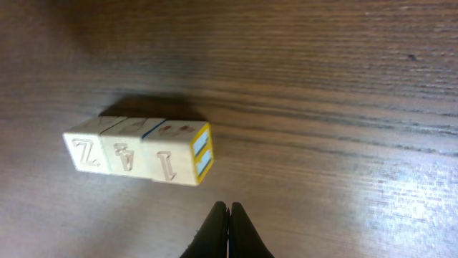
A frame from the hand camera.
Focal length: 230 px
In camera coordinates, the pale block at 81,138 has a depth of 14.5cm.
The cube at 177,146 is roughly 4.3cm across.
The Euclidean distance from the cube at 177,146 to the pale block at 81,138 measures 6.7cm.
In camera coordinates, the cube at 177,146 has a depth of 12.7cm.
